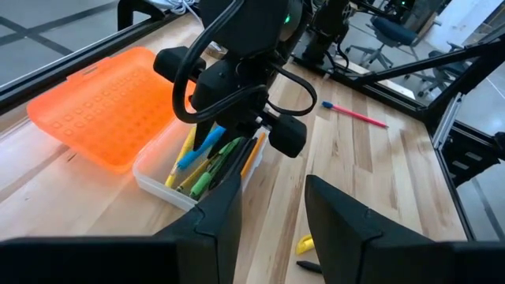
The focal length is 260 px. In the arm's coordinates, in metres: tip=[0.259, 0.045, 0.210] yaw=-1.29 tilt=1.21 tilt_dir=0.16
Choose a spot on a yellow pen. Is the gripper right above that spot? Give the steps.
Yellow pen: pixel (179, 157)
Spot straight below the gripper: below the image
Offset right in the image ≈ -0.060 m
Offset up in the image ≈ 0.184 m
Image right, in the arm's axes = (cos(yaw), sin(yaw)) = (cos(-1.29), sin(-1.29)) = (0.277, -0.961)
Image up, in the arm's axes = (-sin(yaw), cos(yaw)) = (0.961, 0.277)
Move = offset right · image right + offset up · image up = -0.060 · (0.277, -0.961) + 0.184 · (0.961, 0.277) = (0.160, 0.109) m
New position = tip + move = (0.259, 0.045) + (0.160, 0.109) = (0.419, 0.154) m
Distance to move = √(0.160² + 0.109²) = 0.194 m
Lined up (within 0.02 m)? 0.194 ≥ 0.02, so no
